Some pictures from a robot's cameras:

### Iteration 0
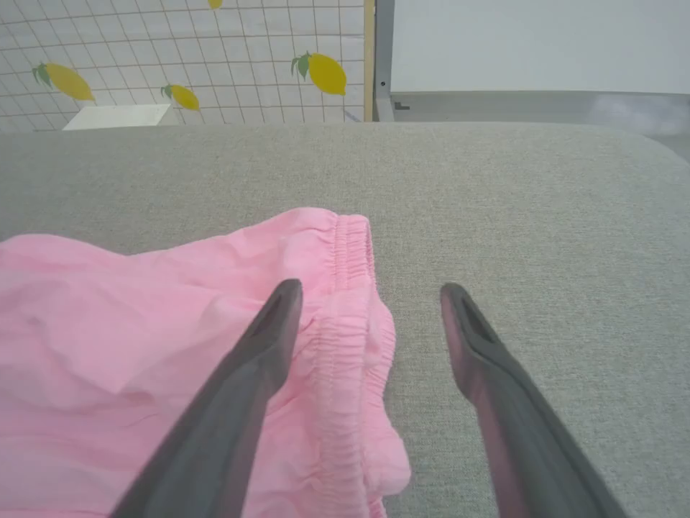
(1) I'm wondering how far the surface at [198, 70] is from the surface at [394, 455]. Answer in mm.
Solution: approx 877 millimeters
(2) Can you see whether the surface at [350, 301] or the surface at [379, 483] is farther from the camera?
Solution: The surface at [350, 301] sits farther back.
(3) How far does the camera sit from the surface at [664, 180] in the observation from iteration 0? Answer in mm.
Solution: Estimated at 287 millimeters.
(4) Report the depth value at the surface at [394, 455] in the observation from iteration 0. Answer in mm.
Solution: About 121 millimeters.

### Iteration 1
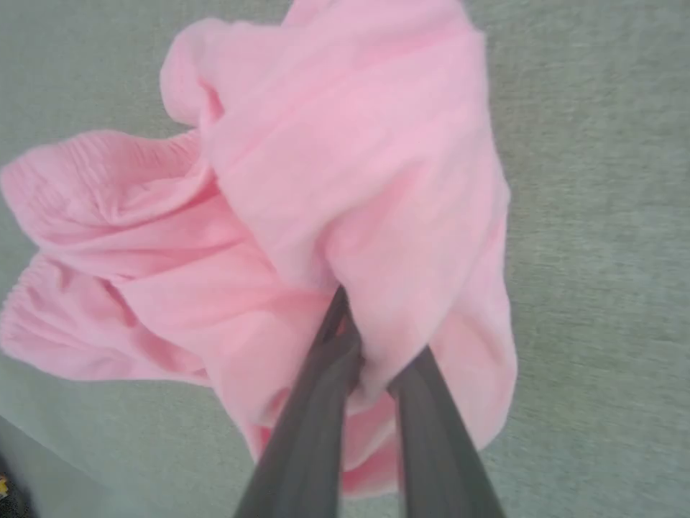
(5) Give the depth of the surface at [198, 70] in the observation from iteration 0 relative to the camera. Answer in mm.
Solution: Around 776 millimeters.
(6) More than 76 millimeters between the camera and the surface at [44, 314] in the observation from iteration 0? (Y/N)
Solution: Y
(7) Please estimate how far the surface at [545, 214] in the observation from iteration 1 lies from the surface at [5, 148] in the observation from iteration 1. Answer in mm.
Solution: Just about 347 millimeters.
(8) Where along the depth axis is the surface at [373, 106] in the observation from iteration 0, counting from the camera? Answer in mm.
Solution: I'd say 872 millimeters.
